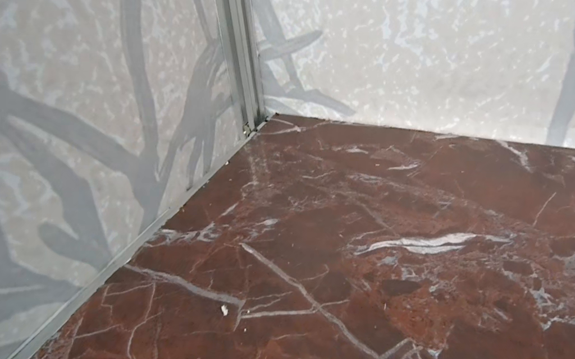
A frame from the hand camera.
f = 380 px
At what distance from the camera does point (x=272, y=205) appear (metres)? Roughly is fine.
Depth: 0.35 m.
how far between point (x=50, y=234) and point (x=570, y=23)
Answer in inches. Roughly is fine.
20 in
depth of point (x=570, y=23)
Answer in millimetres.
363 mm.
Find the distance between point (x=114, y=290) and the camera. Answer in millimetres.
Maybe 282 mm.
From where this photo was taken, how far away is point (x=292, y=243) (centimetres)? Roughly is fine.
About 30 cm.
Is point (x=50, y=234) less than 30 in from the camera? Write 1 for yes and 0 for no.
1
